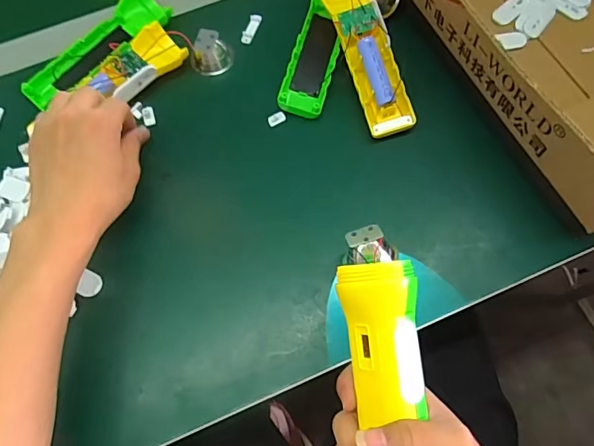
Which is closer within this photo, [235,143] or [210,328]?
[210,328]

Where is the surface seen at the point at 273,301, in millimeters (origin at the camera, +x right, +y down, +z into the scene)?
(-19, 67, 380)

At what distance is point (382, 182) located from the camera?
0.406 metres

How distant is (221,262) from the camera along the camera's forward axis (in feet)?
1.300

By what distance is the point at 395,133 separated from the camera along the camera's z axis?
0.408m

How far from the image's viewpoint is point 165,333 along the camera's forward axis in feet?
1.228

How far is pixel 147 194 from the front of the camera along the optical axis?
41.3 centimetres

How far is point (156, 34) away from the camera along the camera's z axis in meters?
0.450

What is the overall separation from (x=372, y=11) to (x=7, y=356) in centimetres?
39.8

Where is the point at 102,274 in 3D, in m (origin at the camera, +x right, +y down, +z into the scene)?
(-0.166, 0.044, 0.390)

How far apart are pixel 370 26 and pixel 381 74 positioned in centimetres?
5.4

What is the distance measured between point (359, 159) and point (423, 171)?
0.059m

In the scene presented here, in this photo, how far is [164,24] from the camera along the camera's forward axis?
46.2cm

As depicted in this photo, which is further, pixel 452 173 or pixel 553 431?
pixel 553 431

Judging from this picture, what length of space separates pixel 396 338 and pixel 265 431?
379 mm

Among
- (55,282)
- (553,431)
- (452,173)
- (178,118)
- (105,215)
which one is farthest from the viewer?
(553,431)

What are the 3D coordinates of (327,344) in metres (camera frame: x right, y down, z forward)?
(0.025, 0.097, 0.358)

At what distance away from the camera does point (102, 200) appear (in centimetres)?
33.6

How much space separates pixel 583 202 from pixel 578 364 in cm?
88.1

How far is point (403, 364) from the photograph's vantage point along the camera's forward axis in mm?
264

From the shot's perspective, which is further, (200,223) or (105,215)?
(200,223)

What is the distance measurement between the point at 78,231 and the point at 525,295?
41.79 inches

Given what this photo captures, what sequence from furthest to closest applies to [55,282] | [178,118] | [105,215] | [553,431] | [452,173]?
[553,431]
[178,118]
[452,173]
[105,215]
[55,282]
